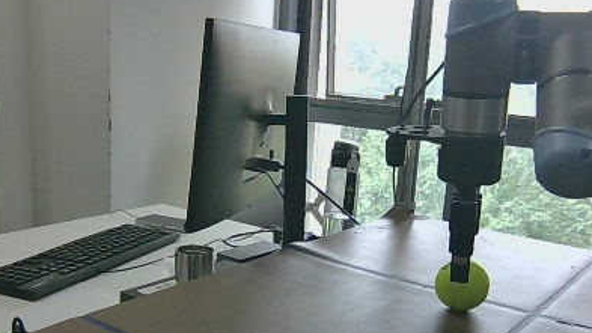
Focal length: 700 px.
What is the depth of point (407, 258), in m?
1.124
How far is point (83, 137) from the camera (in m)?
2.444
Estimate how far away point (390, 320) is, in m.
0.860
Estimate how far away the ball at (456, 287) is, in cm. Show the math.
True span: about 6.7 cm
Endpoints: (436, 290), (490, 283)
Apparent span = sqrt((490 - 436)^2 + (290 - 283)^2) = 54 px
Distance from the camera = focal length * true span / apparent span = 700 * 6.7 / 54 = 86.9 cm
